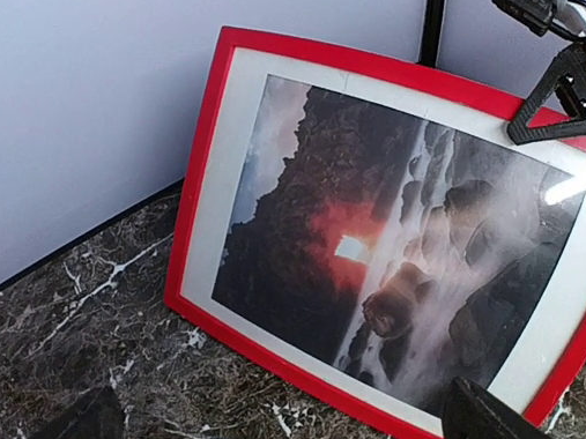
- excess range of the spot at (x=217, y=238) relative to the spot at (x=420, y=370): 3.4 inches.
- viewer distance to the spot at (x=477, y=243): 11.7 inches.
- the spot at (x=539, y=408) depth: 10.9 inches.
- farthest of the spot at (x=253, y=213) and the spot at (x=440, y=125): The spot at (x=253, y=213).
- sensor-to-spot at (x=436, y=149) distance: 11.9 inches.
